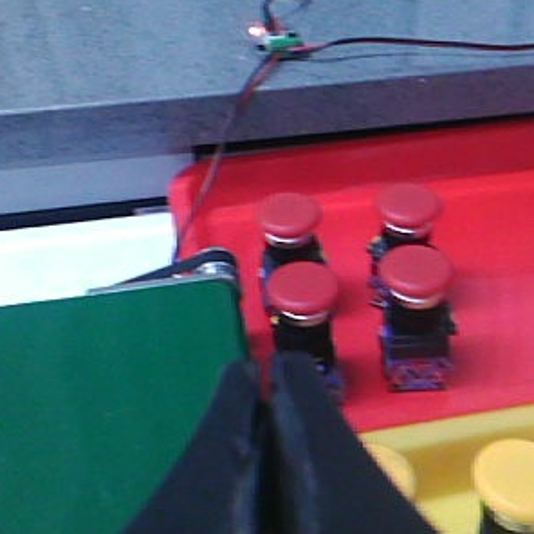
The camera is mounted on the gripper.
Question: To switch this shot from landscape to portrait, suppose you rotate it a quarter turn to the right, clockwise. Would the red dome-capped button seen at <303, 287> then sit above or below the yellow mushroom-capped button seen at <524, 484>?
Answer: above

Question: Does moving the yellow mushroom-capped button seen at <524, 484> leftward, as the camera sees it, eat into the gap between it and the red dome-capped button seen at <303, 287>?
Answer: yes

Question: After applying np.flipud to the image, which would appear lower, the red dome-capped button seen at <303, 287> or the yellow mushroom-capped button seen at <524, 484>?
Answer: the red dome-capped button

